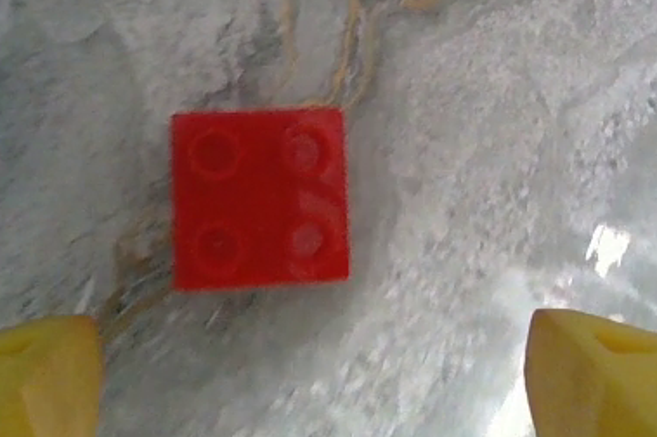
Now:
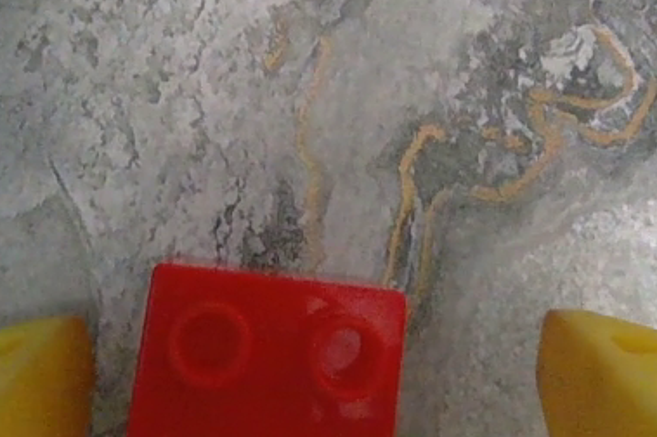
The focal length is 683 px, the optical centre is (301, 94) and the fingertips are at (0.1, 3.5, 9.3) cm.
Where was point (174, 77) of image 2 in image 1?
out of view
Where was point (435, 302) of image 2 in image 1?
[380, 80]
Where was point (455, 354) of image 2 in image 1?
[397, 115]
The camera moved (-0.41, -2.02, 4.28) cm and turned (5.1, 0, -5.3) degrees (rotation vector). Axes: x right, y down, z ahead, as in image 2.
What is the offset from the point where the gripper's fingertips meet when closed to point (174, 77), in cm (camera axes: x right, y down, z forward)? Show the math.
In image 1: out of view, so can't triangulate
Depth by eye ~ 10.5 cm
Right of the camera = (x - centre x) * depth / focal length = (174 - 301) * 10.5 / 683 = -2.0 cm
Down from the camera = (y - centre y) * depth / focal length = (77 - 94) * 10.5 / 683 = -0.3 cm
From the fingertips = (right, down, depth) - fingertips = (-2.0, -0.3, 10.5) - (0.1, 3.5, 9.3) = (-2.1, -3.8, 1.2) cm
Between the fingers? no
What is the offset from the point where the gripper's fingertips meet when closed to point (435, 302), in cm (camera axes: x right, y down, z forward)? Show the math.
In image 1: (380, 80)
Lens distortion: small
Corrected for the turn = (380, 80) rotated by (-5.1, 0, 5.3) degrees = (378, 148)
Disparity in y = 148 - 302 = -154 px
Pixels from centre = 148 - 94 = 54 px
Depth = (focal length * move down - pixels from centre * move ahead) / disparity = (683 * (-2.02) - 54 * 4.28) / (-154) = (-1379.66 - 231.12) / (-154) = -1610.78 / (-154) = 10.5 cm
Right of the camera = (x - centre x) * depth / focal length = (435 - 301) * 10.5 / 683 = 2.1 cm
Down from the camera = (y - centre y) * depth / focal length = (302 - 94) * 10.5 / 683 = 3.2 cm
From the fingertips = (right, down, depth) - fingertips = (2.1, 3.2, 10.5) - (0.1, 3.5, 9.3) = (2.0, -0.3, 1.2) cm
Between the fingers? maybe
